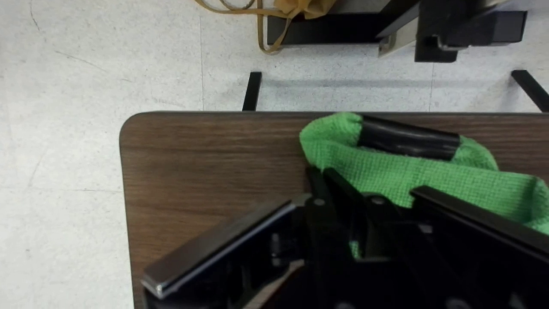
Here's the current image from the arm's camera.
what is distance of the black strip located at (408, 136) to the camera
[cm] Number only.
15.3
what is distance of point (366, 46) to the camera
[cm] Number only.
80.9
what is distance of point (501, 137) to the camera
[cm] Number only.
15.6
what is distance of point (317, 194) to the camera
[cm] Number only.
13.5
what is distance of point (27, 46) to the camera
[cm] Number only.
90.3
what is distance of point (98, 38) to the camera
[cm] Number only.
87.6
